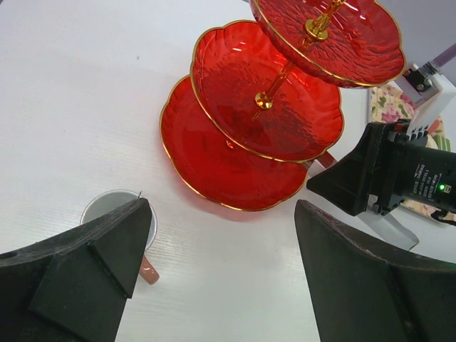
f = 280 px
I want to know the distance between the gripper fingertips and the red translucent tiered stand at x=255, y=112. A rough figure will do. Around 21 cm.
